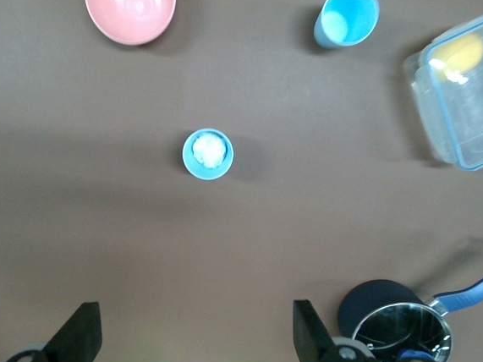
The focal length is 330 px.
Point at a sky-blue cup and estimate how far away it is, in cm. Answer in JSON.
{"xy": [348, 19], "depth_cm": 50.9}
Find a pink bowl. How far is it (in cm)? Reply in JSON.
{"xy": [131, 11], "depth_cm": 52.3}
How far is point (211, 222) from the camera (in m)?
0.608
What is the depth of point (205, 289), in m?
0.638
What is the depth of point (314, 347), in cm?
11.5
